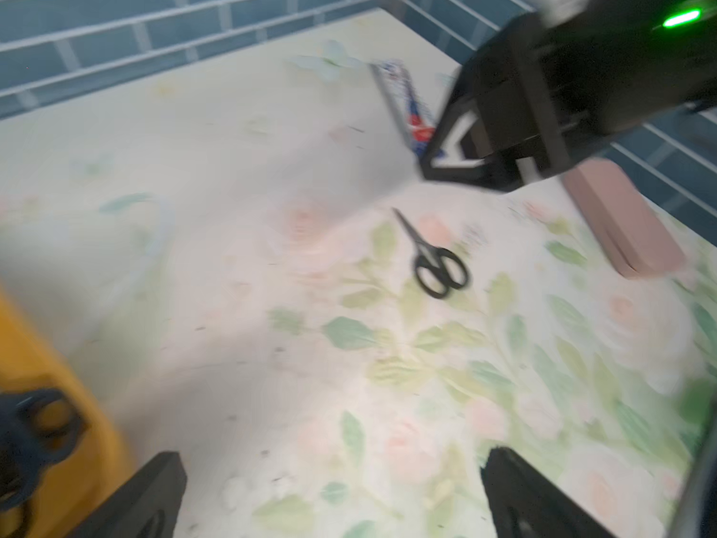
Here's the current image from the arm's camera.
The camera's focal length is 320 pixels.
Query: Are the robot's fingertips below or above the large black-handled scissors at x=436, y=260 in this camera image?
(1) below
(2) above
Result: (1)
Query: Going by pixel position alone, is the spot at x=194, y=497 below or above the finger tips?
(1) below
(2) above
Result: (1)
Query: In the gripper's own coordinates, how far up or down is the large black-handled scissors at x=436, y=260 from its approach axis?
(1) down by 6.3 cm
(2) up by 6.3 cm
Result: (1)
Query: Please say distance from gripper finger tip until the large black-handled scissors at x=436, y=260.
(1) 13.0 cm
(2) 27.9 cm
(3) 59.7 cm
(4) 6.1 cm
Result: (2)
